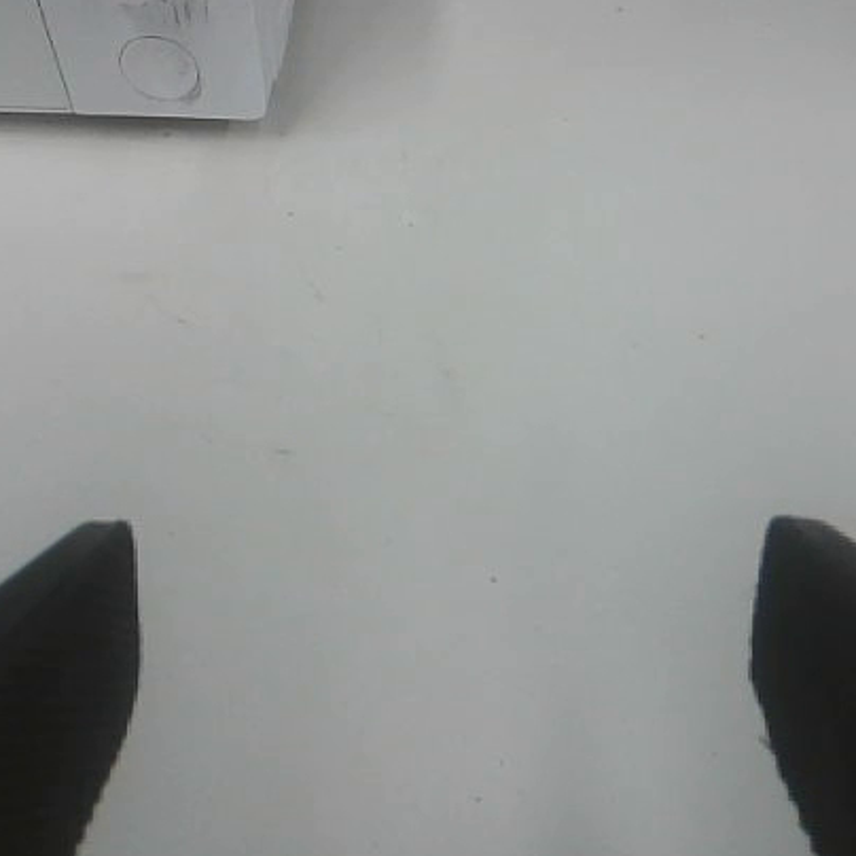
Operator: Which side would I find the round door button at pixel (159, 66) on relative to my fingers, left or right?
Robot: left
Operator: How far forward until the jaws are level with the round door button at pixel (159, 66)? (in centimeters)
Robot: 40.3
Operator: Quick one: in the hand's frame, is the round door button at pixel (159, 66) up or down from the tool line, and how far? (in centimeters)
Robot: 0.8 up
